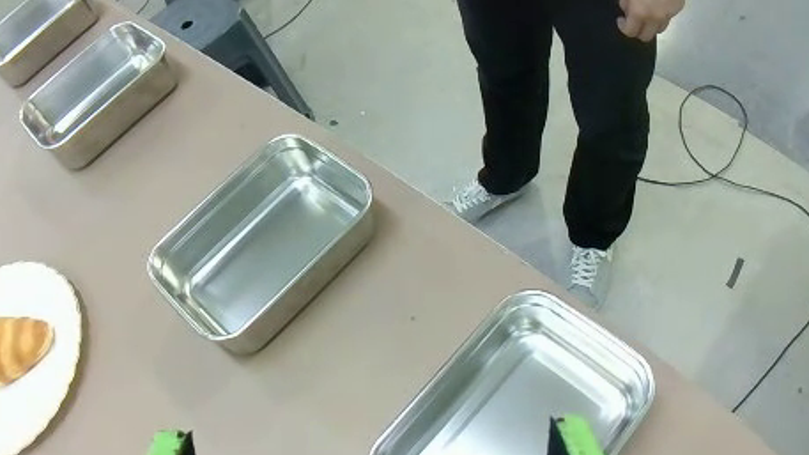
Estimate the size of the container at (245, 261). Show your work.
Actual size ≈ 18.9 cm
Opposite edges: (187, 319), (344, 163)
Size in the image = sqrt((344 - 187)^2 + (319 - 163)^2) = 221 px
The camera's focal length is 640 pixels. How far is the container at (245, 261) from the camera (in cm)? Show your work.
Distance = focal length * actual size / size in the image = 640 * 18.9 / 221 = 54.7 cm
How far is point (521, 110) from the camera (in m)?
1.270
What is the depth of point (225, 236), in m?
0.585
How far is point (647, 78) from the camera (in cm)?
94.4
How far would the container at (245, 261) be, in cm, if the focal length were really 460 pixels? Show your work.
Distance = focal length * actual size / size in the image = 460 * 18.9 / 221 = 39.3 cm
